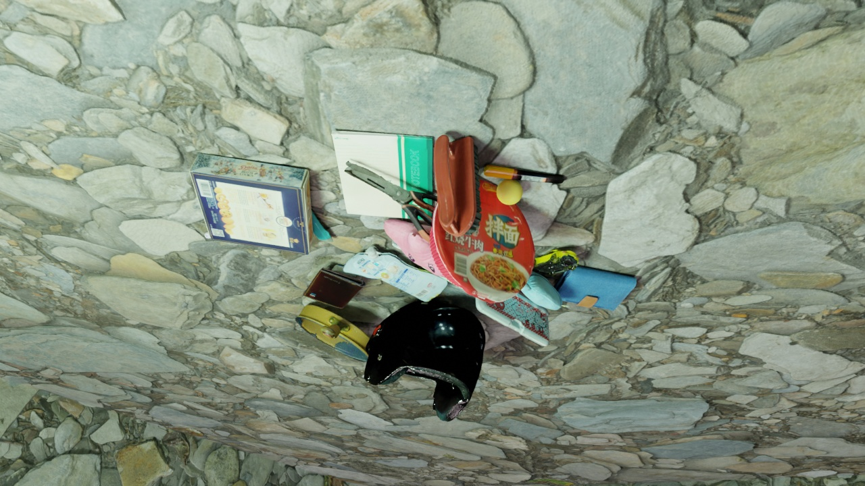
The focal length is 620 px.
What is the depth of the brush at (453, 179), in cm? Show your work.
Opposite edges: (447, 135), (456, 236)
Physical size parallel to the image plane ≈ 14.4 cm
Size in the image = sqrt((456 - 447)^2 + (236 - 135)^2) = 101 px
Depth = focal length * physical size / size in the image = 620 * 14.4 / 101 = 88.4 cm
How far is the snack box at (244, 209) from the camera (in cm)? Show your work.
Opposite edges: (196, 194), (311, 210)
Physical size parallel to the image plane ≈ 19.8 cm
Size in the image = sqrt((311 - 196)^2 + (210 - 194)^2) = 116 px
Depth = focal length * physical size / size in the image = 620 * 19.8 / 116 = 105.8 cm
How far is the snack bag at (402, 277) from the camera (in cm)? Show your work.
Opposite edges: (353, 256), (443, 290)
Physical size parallel to the image plane ≈ 19.1 cm
Size in the image = sqrt((443 - 353)^2 + (290 - 256)^2) = 96 px
Depth = focal length * physical size / size in the image = 620 * 19.1 / 96 = 123.4 cm
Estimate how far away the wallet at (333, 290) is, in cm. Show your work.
Opposite edges: (303, 294), (364, 283)
Physical size parallel to the image plane ≈ 12.8 cm
Size in the image = sqrt((364 - 303)^2 + (294 - 283)^2) = 62 px
Depth = focal length * physical size / size in the image = 620 * 12.8 / 62 = 128.0 cm
